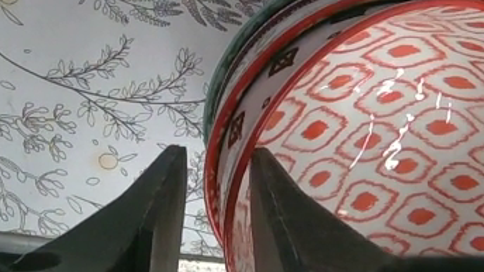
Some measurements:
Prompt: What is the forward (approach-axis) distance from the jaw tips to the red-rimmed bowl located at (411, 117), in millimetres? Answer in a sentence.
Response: Only counting the approach direction, the red-rimmed bowl located at (411, 117) is forward of the fingertip plane by 40 mm.

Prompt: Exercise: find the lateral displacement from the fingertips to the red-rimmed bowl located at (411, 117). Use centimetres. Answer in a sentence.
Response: For the fingers to line up with the red-rimmed bowl located at (411, 117), the hand should shift 7.1 cm right.

